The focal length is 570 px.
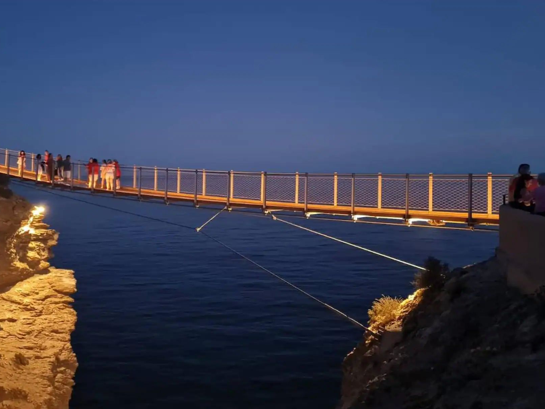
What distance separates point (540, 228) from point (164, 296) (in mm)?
20660

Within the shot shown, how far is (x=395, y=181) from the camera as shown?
16061 mm

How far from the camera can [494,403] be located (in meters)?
6.33

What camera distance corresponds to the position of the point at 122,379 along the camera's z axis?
53.4 feet

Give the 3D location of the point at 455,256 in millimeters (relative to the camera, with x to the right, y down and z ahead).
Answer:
(12444, 3570, 39556)

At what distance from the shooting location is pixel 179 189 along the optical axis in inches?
863

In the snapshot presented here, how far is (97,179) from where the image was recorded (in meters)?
25.8

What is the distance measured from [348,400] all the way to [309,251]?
30545 millimetres

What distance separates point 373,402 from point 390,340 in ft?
15.7

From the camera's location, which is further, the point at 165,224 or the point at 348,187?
the point at 165,224

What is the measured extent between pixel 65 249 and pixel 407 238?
1117 inches

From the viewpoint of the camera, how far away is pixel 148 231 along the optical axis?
56.5 metres

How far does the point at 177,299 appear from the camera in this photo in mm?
26026

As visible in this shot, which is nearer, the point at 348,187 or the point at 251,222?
the point at 348,187

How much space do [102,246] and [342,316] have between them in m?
27.3

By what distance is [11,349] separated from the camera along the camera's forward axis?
54.9ft

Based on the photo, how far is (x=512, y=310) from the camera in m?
8.77

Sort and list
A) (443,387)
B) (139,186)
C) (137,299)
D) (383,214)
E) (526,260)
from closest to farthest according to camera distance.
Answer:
(443,387), (526,260), (383,214), (139,186), (137,299)

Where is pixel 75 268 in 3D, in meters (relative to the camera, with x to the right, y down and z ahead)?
(-11.90, 3.87, 34.11)

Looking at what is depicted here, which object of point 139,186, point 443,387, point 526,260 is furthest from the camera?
point 139,186

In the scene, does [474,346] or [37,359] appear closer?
[474,346]

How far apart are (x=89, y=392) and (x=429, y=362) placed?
10.1 meters

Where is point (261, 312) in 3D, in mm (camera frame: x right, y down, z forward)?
(-467, 4513, 23890)
